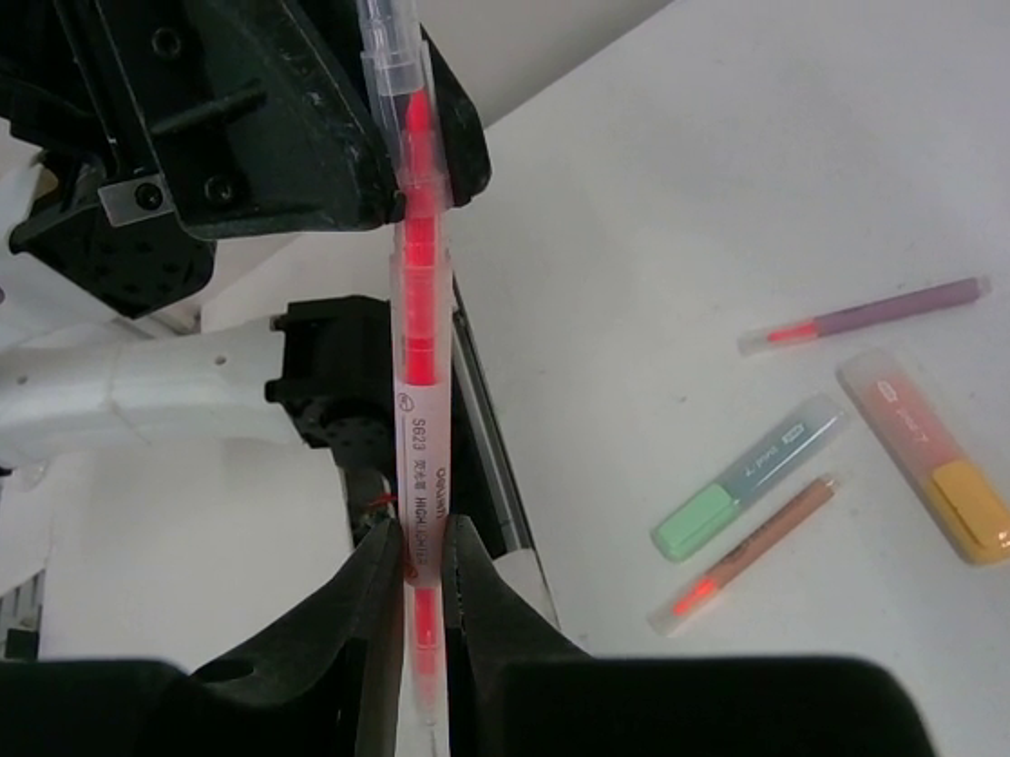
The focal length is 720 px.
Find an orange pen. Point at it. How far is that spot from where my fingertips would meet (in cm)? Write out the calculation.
Where the fingertips would meet: pixel (427, 532), depth ≈ 14.9 cm
Orange pen: pixel (752, 553), depth ≈ 37.1 cm
Forward = object depth - fingertip depth = 37.1 - 14.9 = 22.2 cm
Right of the fingertips ≈ 16.1 cm
Down from the fingertips ≈ 4.0 cm
Distance = √(forward² + right² + down²) = √(22.2² + 16.1² + 4.0²) = 27.7 cm
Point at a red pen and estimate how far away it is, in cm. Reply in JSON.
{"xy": [419, 390], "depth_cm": 12.5}
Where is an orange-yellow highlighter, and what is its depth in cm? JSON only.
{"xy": [931, 455], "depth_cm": 33.5}
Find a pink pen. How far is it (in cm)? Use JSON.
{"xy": [860, 316], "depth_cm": 38.5}
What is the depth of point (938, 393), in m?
0.355
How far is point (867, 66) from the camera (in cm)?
44.4
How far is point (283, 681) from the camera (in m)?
0.067
